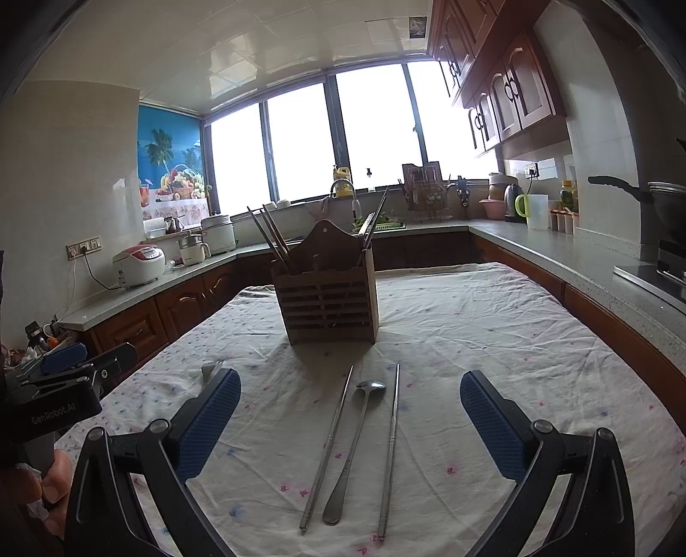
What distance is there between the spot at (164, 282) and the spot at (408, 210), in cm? 154.1 cm.
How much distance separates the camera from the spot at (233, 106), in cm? 192.8 cm.
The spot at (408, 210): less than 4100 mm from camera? Yes.
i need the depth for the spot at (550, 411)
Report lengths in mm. 182 mm.
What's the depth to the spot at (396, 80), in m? 1.671 m.
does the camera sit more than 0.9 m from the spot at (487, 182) Yes.
